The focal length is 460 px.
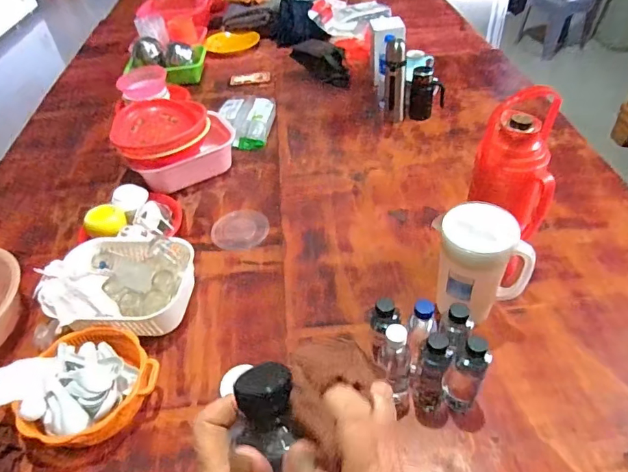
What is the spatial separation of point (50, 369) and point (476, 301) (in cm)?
78.1

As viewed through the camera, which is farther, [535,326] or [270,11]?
[270,11]

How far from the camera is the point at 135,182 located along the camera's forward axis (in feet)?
4.18

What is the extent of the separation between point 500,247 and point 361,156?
0.67m

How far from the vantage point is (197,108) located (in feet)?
4.43

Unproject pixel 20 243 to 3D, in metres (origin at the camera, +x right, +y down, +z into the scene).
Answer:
(-0.751, 0.020, 1.201)

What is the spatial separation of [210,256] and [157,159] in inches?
13.25

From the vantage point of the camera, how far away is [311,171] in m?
1.30

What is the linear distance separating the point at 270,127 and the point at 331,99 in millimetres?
261

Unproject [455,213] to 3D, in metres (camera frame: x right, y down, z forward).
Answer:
(0.248, -0.040, 0.792)

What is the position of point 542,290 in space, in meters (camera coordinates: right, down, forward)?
(0.482, 0.115, 0.950)

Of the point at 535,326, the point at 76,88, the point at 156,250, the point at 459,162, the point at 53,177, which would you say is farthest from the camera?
the point at 76,88

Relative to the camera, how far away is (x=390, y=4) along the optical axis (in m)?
2.14

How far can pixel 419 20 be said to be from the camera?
200.8 centimetres

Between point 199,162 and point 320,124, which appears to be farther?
point 320,124

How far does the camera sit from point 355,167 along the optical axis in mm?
1302

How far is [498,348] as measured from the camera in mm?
846

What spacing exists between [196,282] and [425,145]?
75.6 cm

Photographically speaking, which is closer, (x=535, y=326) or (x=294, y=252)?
(x=535, y=326)

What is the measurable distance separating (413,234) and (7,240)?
1032 mm

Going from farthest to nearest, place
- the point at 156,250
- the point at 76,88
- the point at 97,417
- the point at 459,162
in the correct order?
the point at 76,88 → the point at 459,162 → the point at 156,250 → the point at 97,417

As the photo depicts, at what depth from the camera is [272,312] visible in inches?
38.47

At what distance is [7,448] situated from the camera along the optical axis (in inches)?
31.81
